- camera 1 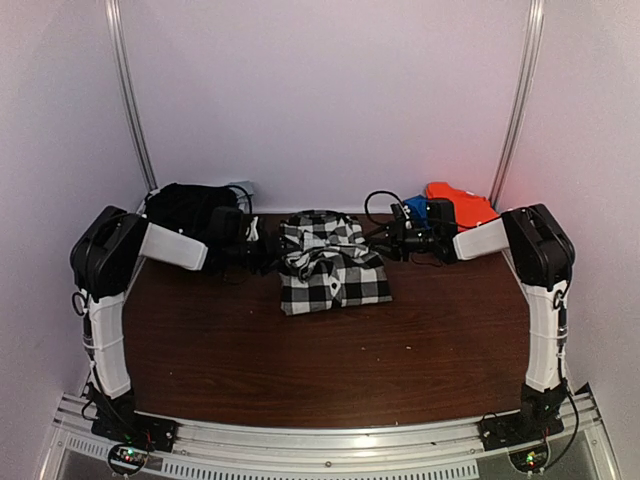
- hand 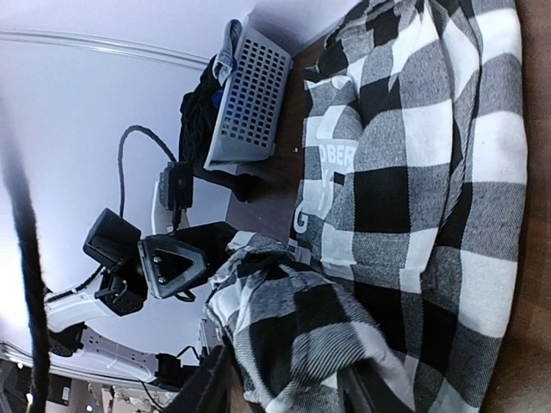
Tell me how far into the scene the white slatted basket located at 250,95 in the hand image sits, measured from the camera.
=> 420 millimetres
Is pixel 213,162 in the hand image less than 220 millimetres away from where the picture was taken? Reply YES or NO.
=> NO
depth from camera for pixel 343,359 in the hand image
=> 80 millimetres
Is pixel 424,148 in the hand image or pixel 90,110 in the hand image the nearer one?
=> Pixel 424,148 in the hand image
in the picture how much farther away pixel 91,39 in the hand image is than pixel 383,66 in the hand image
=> 354 millimetres
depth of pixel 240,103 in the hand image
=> 414 millimetres
